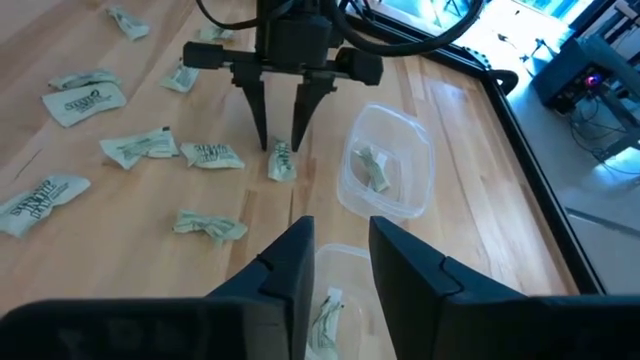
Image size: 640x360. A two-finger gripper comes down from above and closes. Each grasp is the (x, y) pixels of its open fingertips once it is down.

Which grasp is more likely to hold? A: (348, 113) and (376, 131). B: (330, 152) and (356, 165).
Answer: B

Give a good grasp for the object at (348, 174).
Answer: [[336, 142], [358, 151]]

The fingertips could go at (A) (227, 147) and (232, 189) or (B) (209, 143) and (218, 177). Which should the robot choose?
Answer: B

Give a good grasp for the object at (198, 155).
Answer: [[213, 139], [213, 181]]

